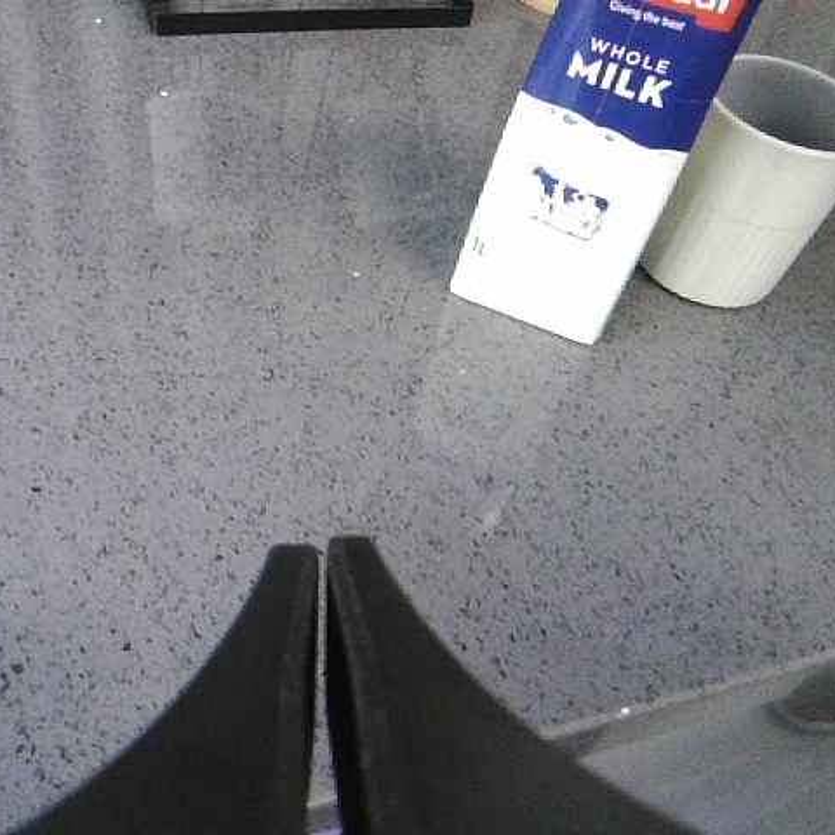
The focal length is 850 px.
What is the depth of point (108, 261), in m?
0.40
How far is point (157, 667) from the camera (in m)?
0.28
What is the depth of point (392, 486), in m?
0.34
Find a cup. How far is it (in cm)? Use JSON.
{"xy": [766, 178], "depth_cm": 38.0}
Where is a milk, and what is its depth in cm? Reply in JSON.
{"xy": [601, 173], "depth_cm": 35.2}
